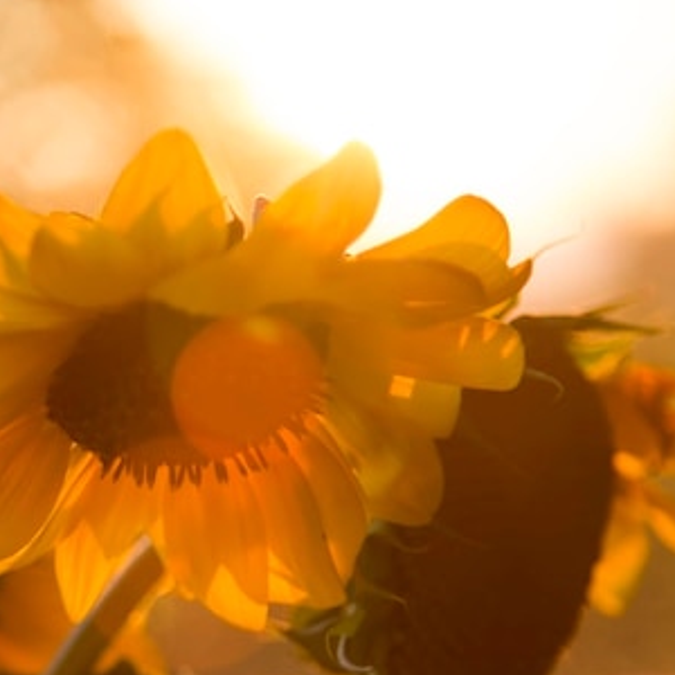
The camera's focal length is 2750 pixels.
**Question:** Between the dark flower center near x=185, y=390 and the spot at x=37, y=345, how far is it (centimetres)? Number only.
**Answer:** 3.2

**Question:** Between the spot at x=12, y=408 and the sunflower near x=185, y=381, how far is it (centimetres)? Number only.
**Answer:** 3.8

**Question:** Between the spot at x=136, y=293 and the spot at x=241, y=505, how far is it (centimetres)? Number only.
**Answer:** 6.2

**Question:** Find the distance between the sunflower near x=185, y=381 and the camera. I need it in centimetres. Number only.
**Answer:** 57.2

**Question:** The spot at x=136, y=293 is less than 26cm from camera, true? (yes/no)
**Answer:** no

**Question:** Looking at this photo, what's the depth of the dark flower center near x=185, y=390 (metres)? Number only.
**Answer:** 0.575

